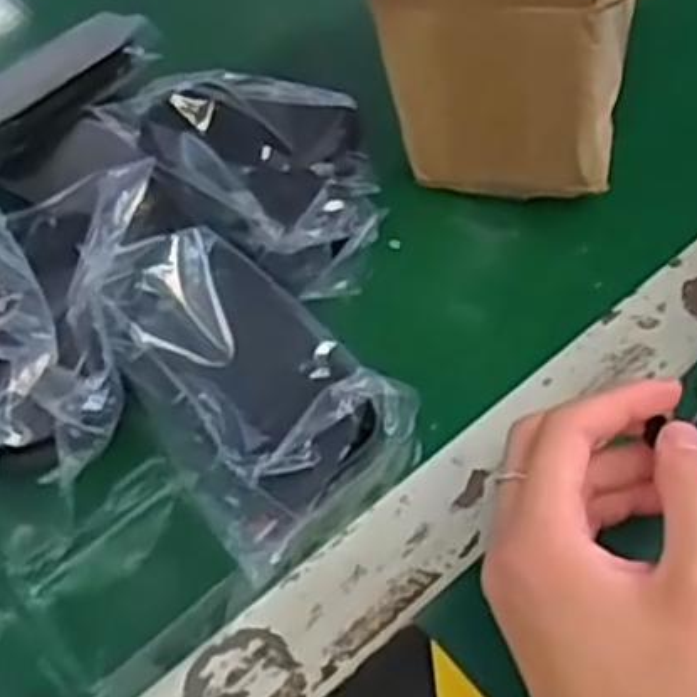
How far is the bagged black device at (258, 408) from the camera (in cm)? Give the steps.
Edge pixels: (136, 241), (354, 515)
Real span ≈ 13.5 cm
Span in the image = sqrt((354 - 136)^2 + (515 - 241)^2) = 350 px
Focal length ≈ 1040 px
Distance from the camera = focal length * real span / span in the image = 1040 * 13.5 / 350 = 40.1 cm
